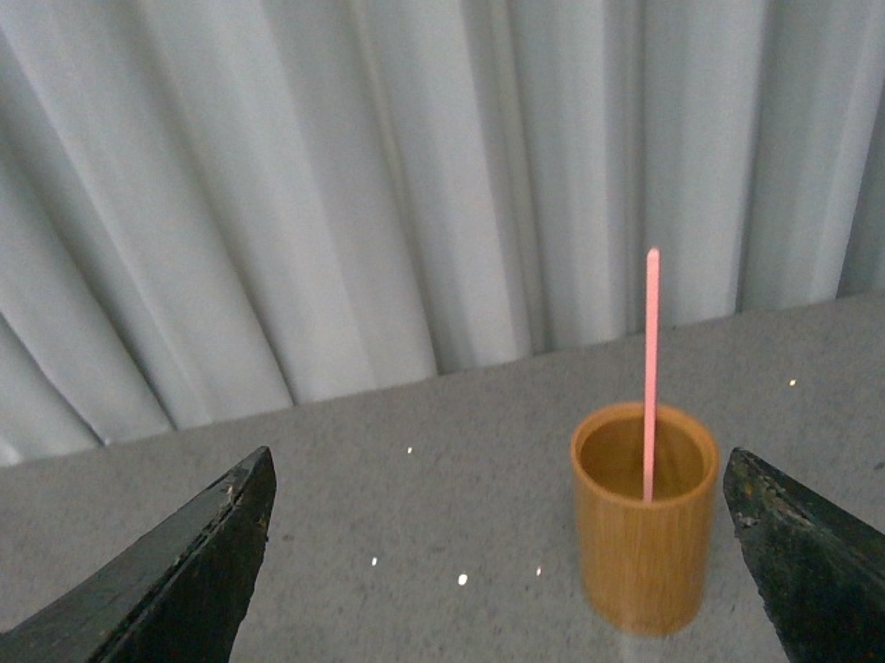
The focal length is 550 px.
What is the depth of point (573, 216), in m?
0.576
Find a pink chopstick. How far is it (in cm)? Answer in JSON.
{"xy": [653, 263], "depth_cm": 32.9}
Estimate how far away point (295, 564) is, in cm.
44.9
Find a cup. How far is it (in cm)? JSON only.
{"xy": [643, 549], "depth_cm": 30.1}
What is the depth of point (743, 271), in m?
0.656
